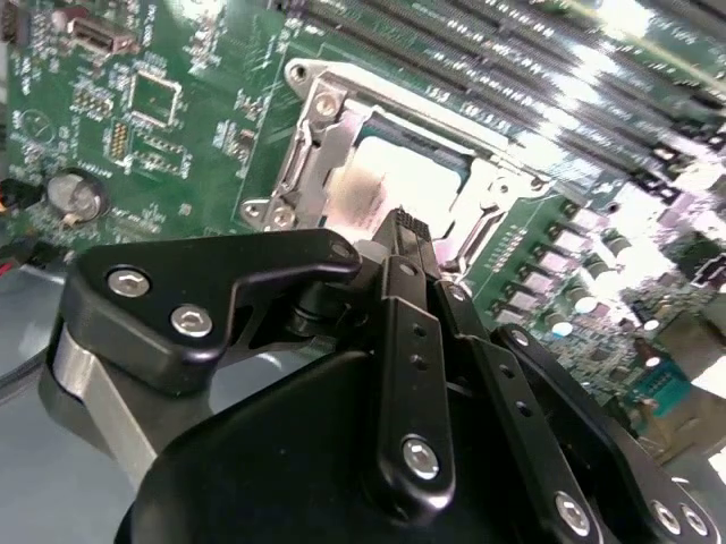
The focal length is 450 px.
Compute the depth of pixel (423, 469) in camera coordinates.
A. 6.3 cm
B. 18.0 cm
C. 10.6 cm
A
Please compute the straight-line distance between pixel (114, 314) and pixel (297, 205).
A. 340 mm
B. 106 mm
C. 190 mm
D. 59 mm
B
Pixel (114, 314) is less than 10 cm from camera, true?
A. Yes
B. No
A
